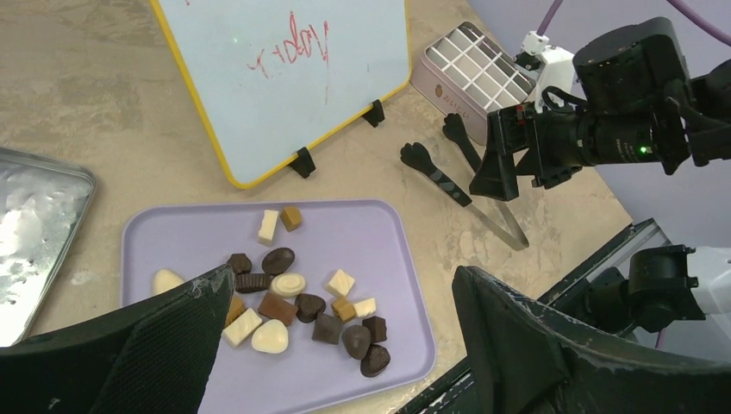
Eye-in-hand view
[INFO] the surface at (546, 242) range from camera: 58.4cm
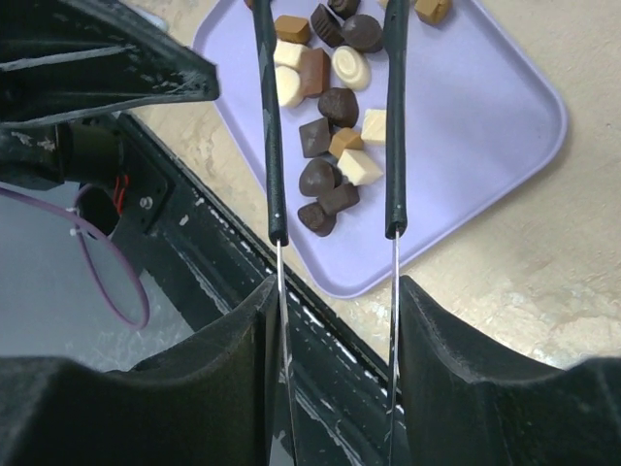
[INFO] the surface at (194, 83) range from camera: 16.5cm
